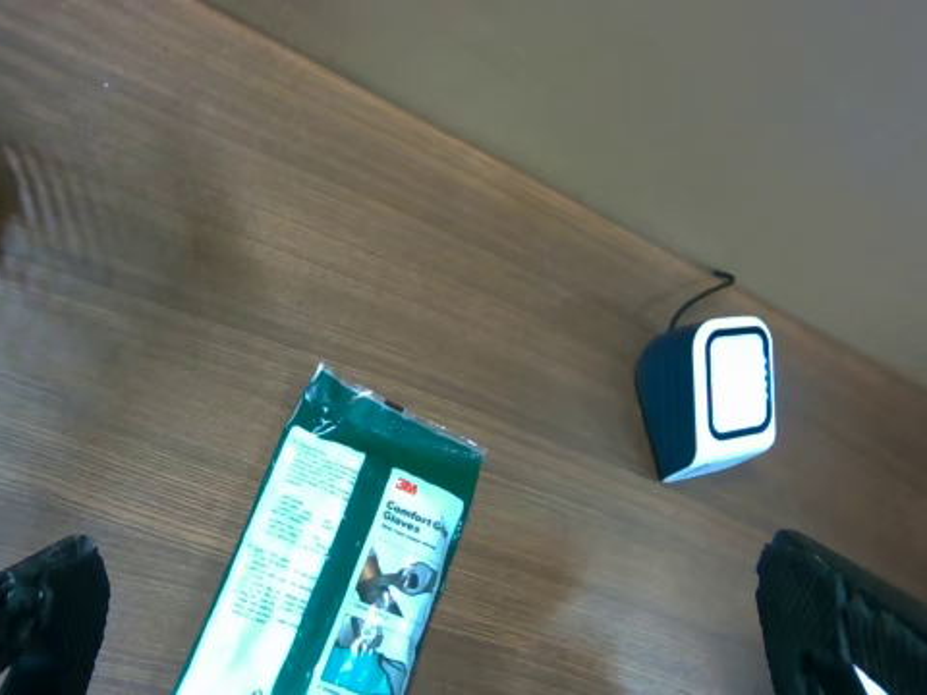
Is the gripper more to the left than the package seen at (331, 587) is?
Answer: No
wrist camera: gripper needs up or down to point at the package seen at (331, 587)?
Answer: Down
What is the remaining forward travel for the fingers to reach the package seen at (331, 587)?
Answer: About 8.2 inches
